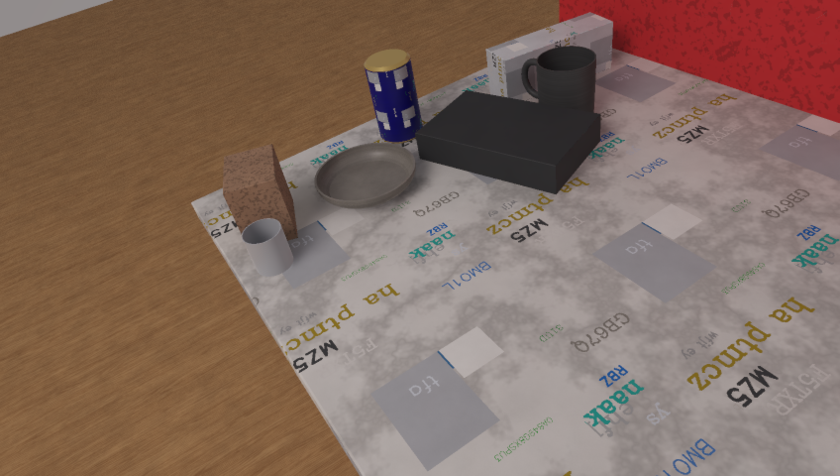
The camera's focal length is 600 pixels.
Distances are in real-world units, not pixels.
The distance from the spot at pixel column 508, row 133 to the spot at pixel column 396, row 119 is 17.3 cm.
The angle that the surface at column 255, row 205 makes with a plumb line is 0 degrees.
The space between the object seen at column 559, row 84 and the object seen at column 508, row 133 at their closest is 0.9 cm.
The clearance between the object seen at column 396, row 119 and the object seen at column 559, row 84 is 15.8 cm.
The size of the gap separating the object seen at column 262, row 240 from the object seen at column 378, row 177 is 8.1 cm.
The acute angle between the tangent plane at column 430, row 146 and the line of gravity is 0 degrees.
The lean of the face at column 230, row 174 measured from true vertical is 90 degrees.
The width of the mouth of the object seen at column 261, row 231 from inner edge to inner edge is 4.5 cm.
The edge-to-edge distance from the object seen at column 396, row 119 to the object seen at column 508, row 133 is 3.6 cm.
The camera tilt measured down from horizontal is 39 degrees.
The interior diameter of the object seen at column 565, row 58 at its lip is 7.7 cm.
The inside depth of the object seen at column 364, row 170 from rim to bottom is 2.1 cm.
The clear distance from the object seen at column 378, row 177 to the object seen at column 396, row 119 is 3.7 cm.
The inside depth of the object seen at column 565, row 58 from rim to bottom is 8.1 cm.
